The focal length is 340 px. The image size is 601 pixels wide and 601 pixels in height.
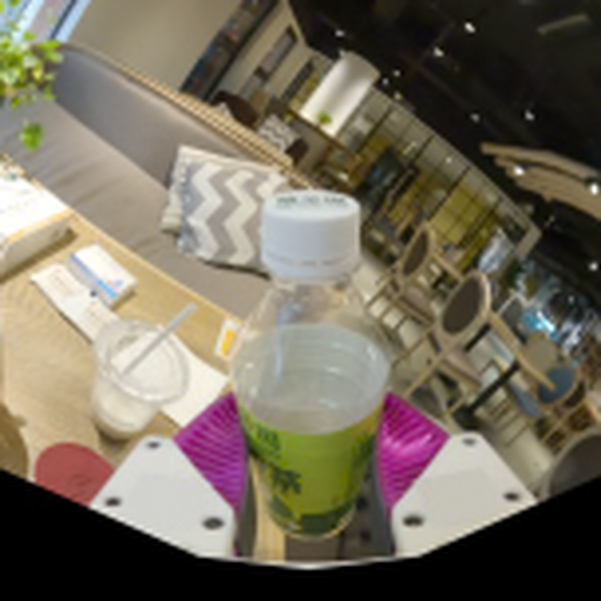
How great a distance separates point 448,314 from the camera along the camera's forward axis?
2.227m

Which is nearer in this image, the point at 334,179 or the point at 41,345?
the point at 41,345

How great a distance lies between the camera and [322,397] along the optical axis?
0.305 ft

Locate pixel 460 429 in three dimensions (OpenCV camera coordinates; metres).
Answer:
(1.203, 1.024, 2.318)

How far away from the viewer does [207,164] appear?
1.189 m

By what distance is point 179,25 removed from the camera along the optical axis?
1994 mm

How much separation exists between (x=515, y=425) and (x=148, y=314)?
13.034 ft

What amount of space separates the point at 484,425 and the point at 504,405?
1.649ft

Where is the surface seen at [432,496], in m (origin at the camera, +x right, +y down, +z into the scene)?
(0.033, 0.052, 0.073)

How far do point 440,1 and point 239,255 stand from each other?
3.349 metres

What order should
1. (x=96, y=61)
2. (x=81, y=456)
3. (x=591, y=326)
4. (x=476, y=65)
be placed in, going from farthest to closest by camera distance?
(x=591, y=326) → (x=476, y=65) → (x=96, y=61) → (x=81, y=456)

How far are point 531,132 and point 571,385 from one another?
3.208 metres

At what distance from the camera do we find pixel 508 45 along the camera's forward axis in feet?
7.117

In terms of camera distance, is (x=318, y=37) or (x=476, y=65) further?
(x=318, y=37)

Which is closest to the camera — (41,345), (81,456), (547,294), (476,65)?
(81,456)

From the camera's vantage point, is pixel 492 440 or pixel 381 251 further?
pixel 381 251

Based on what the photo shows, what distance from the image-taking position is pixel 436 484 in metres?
0.078

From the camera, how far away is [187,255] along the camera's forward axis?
42.20 inches

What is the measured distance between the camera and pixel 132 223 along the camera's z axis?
1004 millimetres

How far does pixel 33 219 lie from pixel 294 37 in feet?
19.682

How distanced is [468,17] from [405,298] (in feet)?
9.290

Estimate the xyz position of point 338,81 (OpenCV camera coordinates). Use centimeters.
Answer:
(53.6, -315.8, 426.6)

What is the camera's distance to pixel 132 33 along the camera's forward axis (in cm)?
158.1
